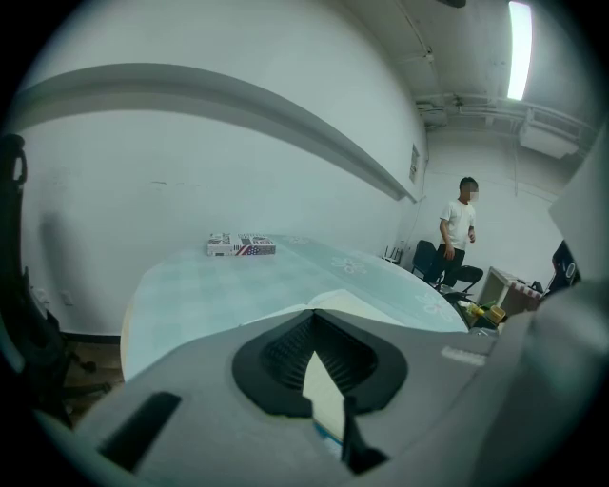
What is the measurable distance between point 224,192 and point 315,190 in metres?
0.626

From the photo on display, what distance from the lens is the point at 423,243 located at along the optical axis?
197.8 cm

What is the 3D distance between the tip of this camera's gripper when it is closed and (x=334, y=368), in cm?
4.7

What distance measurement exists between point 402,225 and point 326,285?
8.127ft

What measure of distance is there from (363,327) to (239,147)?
0.907 m

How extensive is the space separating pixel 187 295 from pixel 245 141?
79.8 cm

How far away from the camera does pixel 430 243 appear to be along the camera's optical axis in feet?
6.306

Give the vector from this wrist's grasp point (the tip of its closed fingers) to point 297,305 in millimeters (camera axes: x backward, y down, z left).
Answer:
(-197, 91, 32)

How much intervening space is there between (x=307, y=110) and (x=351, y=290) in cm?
94.4

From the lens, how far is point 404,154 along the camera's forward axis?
150.4 cm

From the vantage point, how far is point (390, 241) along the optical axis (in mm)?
2157

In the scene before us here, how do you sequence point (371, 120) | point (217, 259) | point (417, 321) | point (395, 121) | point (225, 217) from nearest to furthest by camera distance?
1. point (417, 321)
2. point (217, 259)
3. point (225, 217)
4. point (371, 120)
5. point (395, 121)

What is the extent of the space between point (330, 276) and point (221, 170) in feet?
2.436

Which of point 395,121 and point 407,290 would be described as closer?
point 407,290

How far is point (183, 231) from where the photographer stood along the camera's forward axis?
1.980 ft

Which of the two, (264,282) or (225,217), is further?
(225,217)

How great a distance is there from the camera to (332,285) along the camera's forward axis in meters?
0.421

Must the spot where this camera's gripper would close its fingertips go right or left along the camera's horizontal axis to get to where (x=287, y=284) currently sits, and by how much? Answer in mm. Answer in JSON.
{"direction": "left", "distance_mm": 63}

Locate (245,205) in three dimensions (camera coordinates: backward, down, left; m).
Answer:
(-0.774, -0.208, 0.355)

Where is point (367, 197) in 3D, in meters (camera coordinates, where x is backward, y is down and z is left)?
(-1.467, -0.490, -0.654)

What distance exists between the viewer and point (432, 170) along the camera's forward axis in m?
2.046

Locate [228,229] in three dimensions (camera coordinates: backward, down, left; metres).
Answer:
(-0.750, -0.070, 0.446)

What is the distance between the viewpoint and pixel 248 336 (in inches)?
2.65

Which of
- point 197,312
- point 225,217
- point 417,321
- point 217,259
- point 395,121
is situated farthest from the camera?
point 395,121

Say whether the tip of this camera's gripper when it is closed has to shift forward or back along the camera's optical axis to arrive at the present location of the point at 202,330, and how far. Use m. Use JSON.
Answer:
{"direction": "forward", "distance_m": 0.078}

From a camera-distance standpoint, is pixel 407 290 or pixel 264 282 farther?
pixel 407 290

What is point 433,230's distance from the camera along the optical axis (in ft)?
6.884
